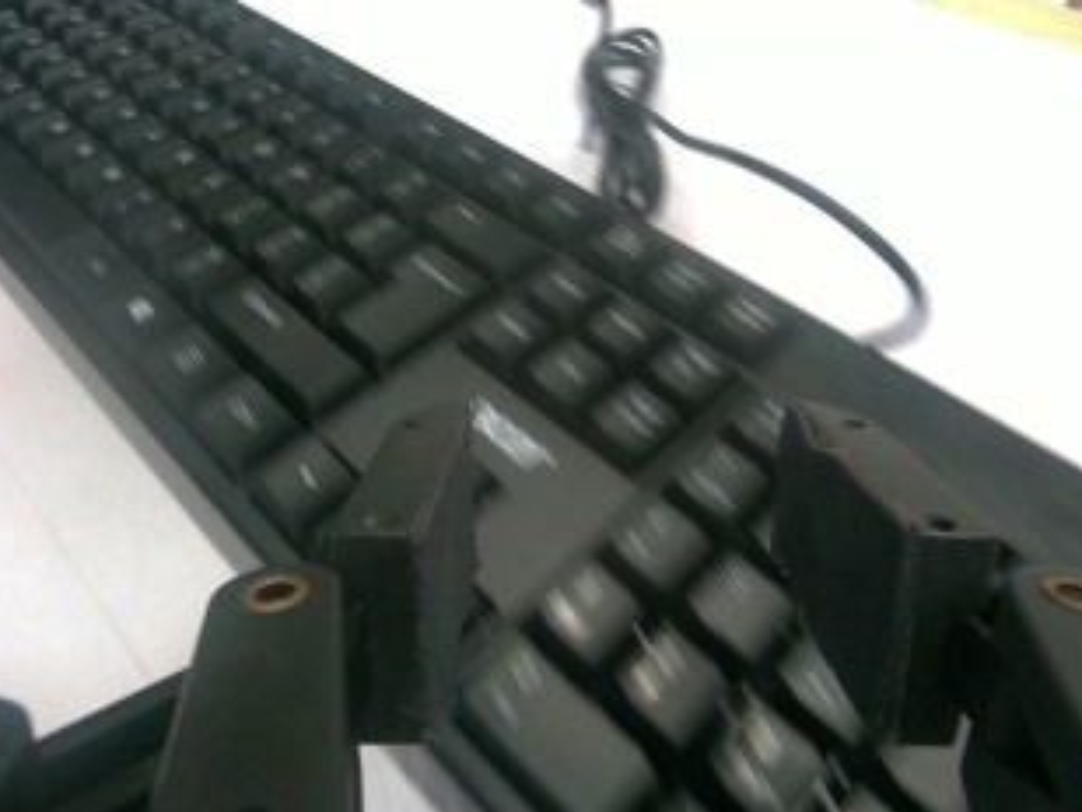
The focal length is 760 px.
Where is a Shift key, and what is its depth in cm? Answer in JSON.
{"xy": [278, 344], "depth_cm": 17.5}
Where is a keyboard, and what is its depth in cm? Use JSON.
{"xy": [316, 271], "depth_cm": 19.0}
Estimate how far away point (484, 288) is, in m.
0.185
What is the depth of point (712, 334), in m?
0.176
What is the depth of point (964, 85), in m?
0.296
